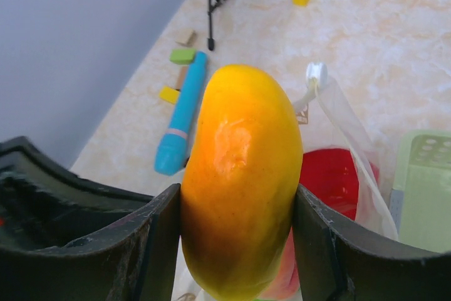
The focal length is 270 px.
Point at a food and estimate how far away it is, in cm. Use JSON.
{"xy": [242, 170], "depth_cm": 11.5}
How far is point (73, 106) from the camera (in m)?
0.558
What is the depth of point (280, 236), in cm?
13.0
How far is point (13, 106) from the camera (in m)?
0.476
